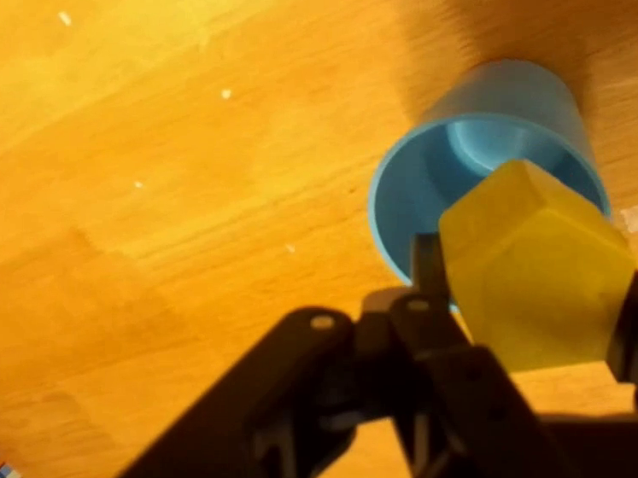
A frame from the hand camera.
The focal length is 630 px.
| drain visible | NO |
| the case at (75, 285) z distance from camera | no case visible |
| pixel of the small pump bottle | not in the image |
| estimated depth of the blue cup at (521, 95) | 19 cm |
